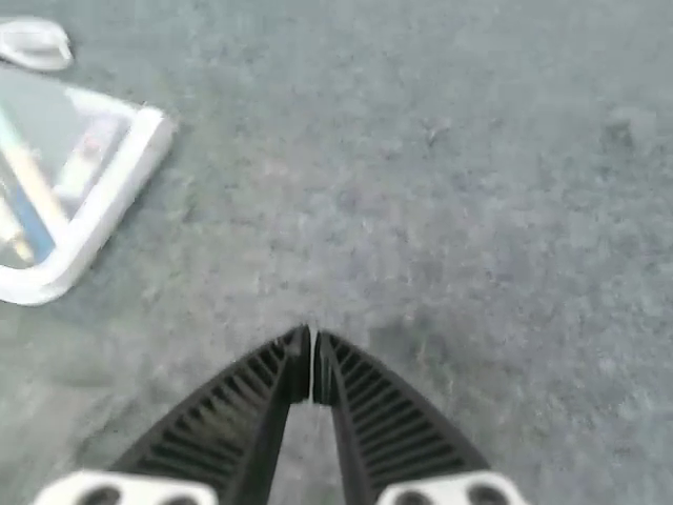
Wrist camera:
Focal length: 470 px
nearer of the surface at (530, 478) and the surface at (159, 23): surface at (530, 478)
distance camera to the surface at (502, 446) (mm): 228
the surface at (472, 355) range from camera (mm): 248
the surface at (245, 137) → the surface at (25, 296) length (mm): 153
